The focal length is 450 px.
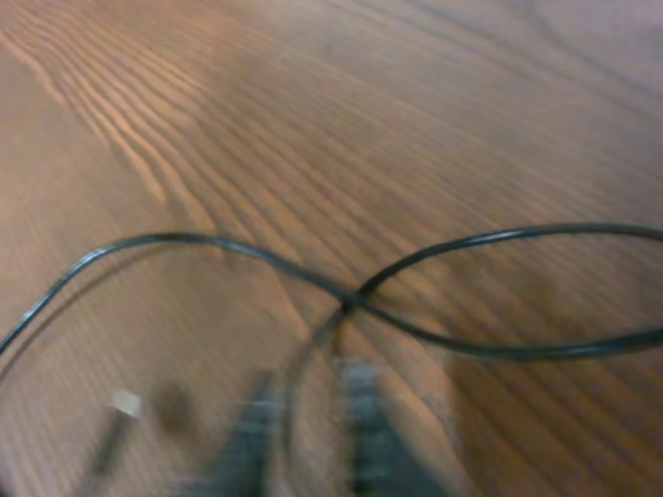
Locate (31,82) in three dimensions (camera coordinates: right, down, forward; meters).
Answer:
(-0.259, -0.144, 0.364)

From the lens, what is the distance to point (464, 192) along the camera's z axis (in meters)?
0.228

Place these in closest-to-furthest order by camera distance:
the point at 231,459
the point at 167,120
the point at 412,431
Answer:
the point at 231,459 < the point at 412,431 < the point at 167,120

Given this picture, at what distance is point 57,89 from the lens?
0.351 meters

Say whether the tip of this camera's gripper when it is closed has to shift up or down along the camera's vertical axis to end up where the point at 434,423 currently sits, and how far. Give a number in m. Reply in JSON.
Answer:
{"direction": "down", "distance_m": 0.033}

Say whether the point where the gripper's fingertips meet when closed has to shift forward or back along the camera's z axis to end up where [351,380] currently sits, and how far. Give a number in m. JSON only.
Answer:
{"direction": "forward", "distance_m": 0.096}

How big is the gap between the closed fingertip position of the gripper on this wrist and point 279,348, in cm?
11.0

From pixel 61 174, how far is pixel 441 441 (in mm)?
286

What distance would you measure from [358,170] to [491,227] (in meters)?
0.075

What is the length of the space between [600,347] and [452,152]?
115 mm

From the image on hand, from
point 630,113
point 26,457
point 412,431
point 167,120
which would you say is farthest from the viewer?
point 167,120

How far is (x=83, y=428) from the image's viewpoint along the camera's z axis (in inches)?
7.88

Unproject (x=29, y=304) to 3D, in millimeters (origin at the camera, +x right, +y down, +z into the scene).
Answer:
(-172, 32, 242)

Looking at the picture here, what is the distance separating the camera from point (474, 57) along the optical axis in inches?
10.81

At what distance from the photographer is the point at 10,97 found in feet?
1.178

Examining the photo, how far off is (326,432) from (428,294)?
7.4 centimetres

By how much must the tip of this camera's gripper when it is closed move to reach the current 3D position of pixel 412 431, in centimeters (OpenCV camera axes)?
(3.8, 3.7, 8.2)

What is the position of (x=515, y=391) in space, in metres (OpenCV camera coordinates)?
(0.071, 0.055, 0.178)

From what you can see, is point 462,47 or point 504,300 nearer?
point 504,300

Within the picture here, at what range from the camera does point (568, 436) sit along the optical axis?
0.548 feet

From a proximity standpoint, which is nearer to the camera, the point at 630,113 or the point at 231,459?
the point at 231,459

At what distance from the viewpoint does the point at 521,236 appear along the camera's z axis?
210 mm

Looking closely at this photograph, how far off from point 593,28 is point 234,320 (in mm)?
262

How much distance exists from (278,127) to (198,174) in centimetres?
5.7

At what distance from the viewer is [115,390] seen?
8.15 inches

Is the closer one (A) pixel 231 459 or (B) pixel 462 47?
(A) pixel 231 459

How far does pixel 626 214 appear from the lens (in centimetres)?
20.7
